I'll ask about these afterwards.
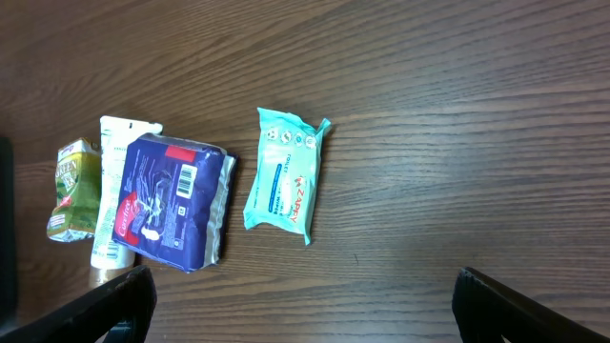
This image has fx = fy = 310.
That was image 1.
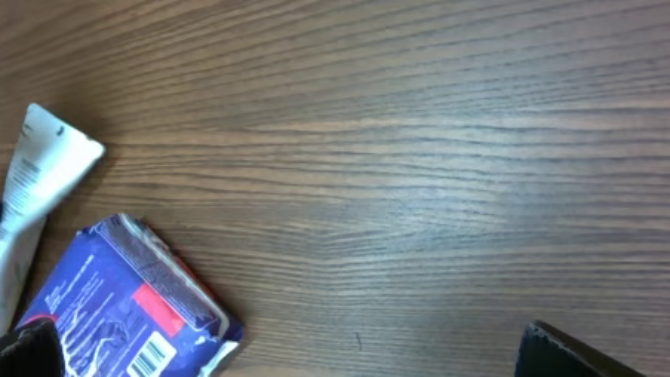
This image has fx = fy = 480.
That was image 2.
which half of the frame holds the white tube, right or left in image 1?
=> Left
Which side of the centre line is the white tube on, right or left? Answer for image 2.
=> Left
